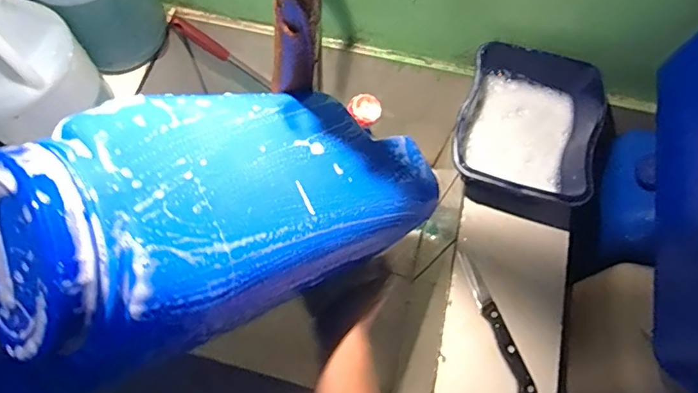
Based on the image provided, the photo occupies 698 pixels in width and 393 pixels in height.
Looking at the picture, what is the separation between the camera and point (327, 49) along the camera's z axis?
75.2 cm

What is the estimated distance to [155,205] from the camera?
0.931 feet

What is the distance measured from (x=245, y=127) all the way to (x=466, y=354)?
0.398 meters

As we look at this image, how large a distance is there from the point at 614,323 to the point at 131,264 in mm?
598

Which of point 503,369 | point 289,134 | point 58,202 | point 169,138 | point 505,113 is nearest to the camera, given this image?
point 58,202

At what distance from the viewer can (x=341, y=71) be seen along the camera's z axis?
79.7 centimetres

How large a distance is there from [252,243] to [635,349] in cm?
51.2

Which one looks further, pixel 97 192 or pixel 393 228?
pixel 393 228

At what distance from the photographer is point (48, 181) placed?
24.8 cm

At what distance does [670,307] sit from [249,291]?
1.410 ft

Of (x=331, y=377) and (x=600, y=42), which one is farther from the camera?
(x=600, y=42)

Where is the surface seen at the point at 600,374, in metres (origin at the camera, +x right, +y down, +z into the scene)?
(0.308, 0.217, 0.668)

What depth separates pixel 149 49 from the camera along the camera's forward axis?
2.304 ft

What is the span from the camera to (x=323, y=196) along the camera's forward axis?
403mm

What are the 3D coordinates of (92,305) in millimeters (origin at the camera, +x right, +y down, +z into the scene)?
(-136, 58, 257)

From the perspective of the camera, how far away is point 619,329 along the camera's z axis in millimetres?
647

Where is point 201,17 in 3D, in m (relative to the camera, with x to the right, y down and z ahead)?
(-0.238, -0.288, 0.759)

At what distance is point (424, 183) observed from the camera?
0.549 metres

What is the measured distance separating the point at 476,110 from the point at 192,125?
452 mm

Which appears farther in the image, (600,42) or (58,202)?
(600,42)

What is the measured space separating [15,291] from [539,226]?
23.34 inches

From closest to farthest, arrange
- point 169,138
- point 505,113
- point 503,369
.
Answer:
point 169,138 → point 503,369 → point 505,113

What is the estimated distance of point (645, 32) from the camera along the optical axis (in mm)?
623
